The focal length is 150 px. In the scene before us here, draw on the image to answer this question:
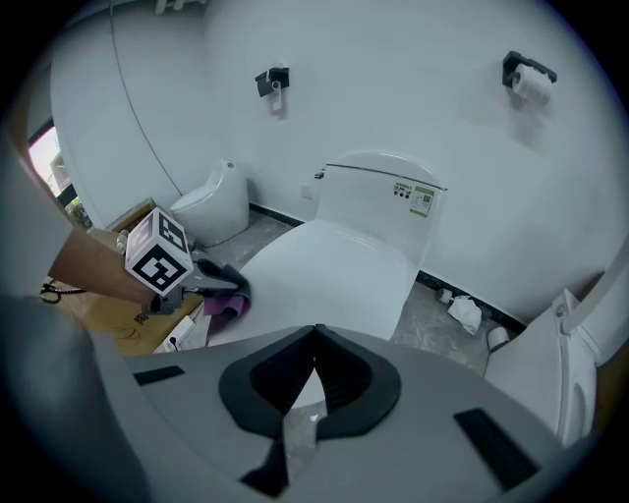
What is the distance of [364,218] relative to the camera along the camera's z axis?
0.444m

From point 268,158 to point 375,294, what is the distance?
1.149 meters

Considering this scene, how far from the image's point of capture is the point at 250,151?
1041 mm

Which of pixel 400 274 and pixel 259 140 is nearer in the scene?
pixel 400 274

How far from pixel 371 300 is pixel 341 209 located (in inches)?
12.39

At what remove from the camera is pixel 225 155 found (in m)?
1.301

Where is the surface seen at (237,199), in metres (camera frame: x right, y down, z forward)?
(-0.624, -0.429, 1.070)

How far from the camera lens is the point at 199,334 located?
1.941 ft

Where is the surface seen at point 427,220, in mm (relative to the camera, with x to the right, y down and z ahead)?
(285, -84, 322)

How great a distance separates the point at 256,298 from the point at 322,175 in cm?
42.6

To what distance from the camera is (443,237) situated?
55.5cm

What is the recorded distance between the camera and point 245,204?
1.177m

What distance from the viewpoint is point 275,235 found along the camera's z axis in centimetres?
120.8

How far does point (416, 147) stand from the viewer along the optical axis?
1.433ft

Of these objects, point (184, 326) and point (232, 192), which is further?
point (232, 192)

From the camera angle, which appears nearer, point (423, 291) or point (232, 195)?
point (423, 291)

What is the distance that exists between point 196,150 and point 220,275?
5.460 feet
